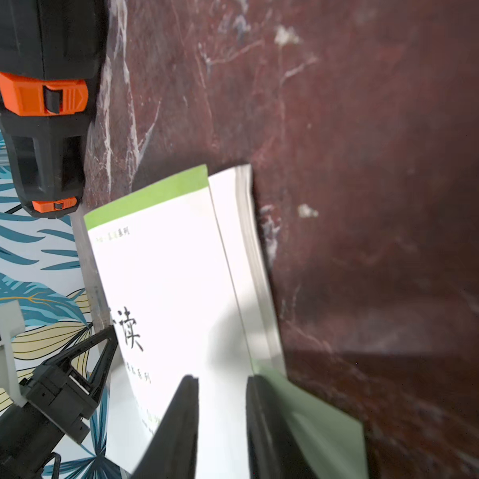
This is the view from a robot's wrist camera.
- If the image were wrongly displayed as its mirror image, which way would one look from the book at x=173, y=238 to find the pale green sticky note at x=327, y=433, left or right?
- left
- To close the gap between the book at x=173, y=238 and the pale green sticky note at x=327, y=433 by moving only the pale green sticky note at x=327, y=433, which way should the arm slide it in the image, left or right?
- left
- After applying np.flipud to the image, which would appear lower, the book at x=173, y=238 or the pale green sticky note at x=327, y=433?
- the book
